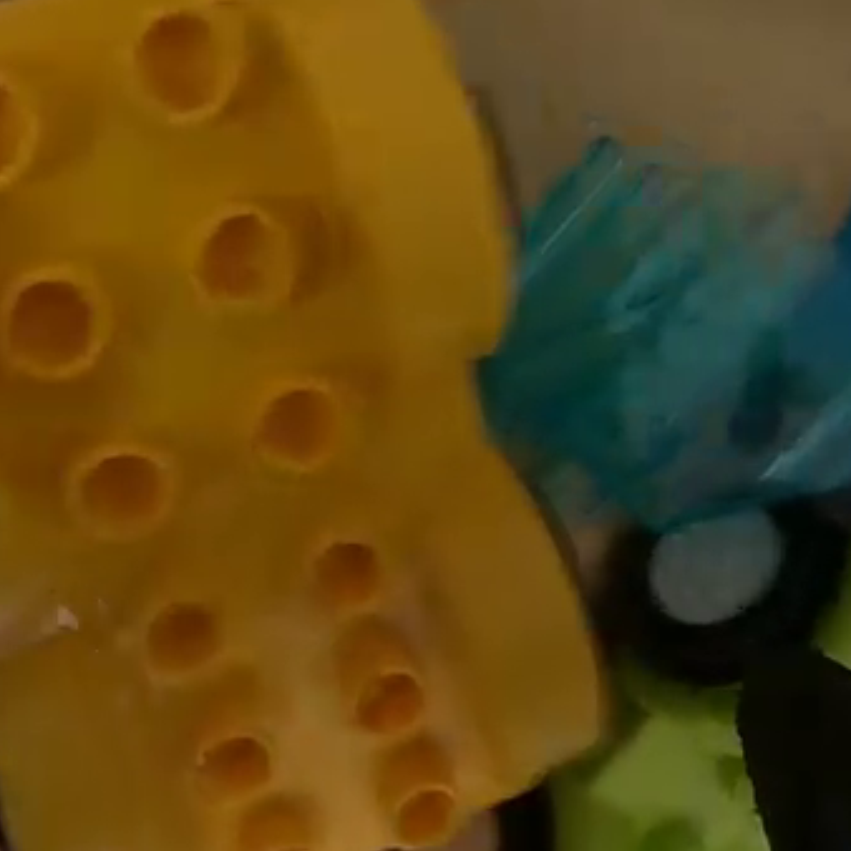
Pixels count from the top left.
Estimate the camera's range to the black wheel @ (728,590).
11 centimeters

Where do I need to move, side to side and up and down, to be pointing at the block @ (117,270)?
Left: 2 centimeters and up: 4 centimeters

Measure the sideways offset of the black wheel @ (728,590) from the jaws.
Right: 5 centimeters

